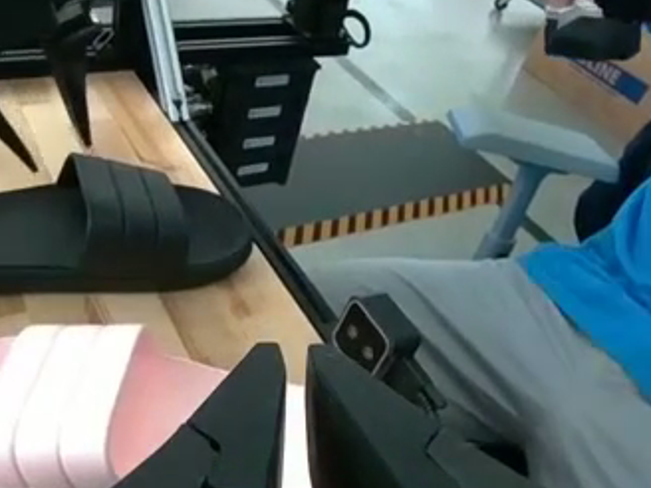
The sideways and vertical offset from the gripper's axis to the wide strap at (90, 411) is 86 mm left and 116 mm down.
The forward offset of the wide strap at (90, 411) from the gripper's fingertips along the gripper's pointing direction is 170 mm.
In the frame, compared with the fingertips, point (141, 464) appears lower.
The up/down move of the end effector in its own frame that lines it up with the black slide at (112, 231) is 67 mm down.
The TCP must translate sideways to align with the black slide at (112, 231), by 99 mm left.
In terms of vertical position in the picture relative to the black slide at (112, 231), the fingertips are further down.
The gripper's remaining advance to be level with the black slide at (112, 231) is 305 mm.
